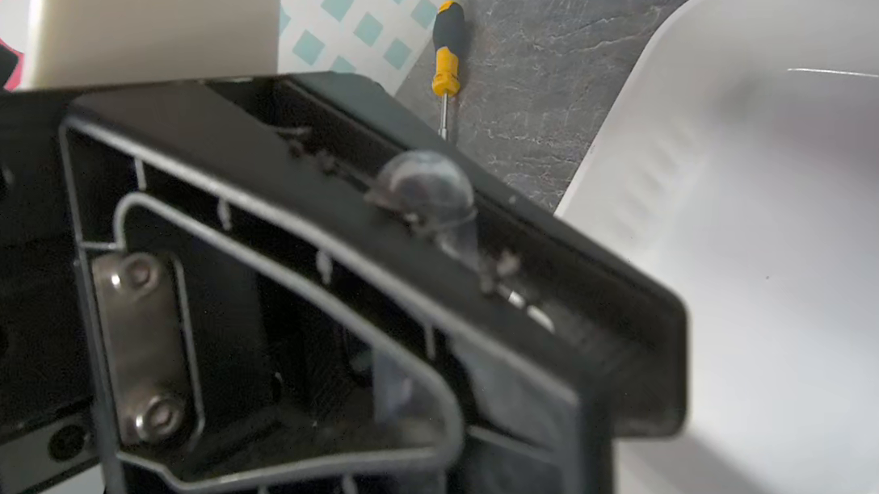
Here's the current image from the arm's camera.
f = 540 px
side offset the white tray located at x=826, y=154 ... Right: 201 millimetres
fingertips to the white tray located at x=826, y=154 along approach axis ... 188 millimetres
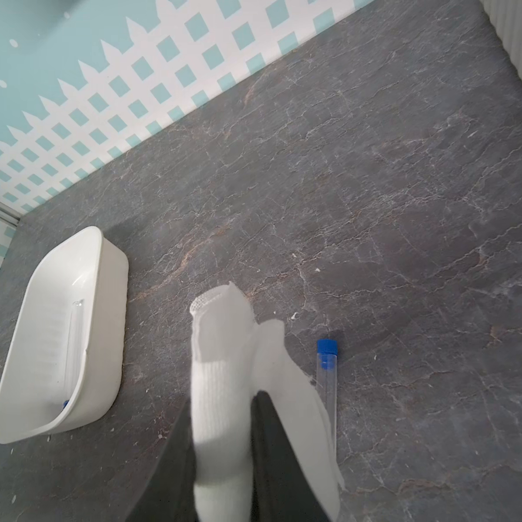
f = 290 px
side offset the white wiping cloth located at x=242, y=361 ... Right: 5 millimetres
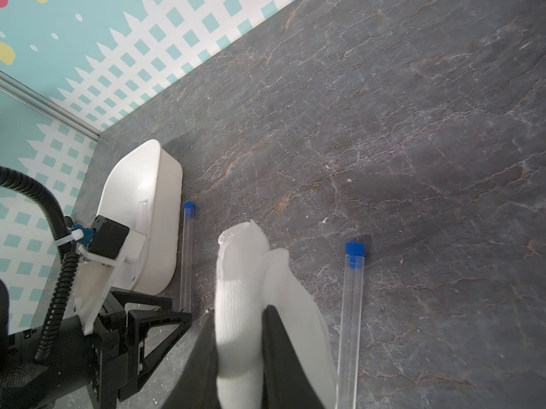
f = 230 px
side offset the white wiping cloth located at x=252, y=290 ... Right: 4 millimetres
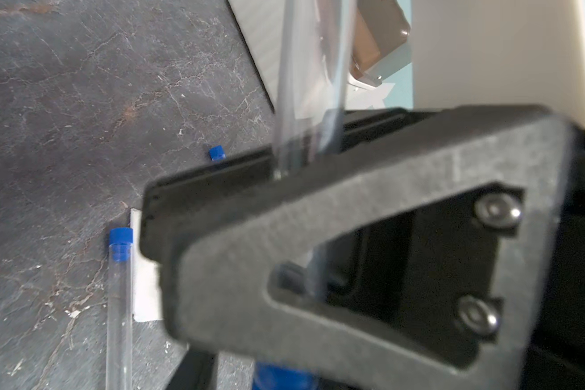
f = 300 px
side offset the blue cap located at x=118, y=235 ... Left: 100 millimetres
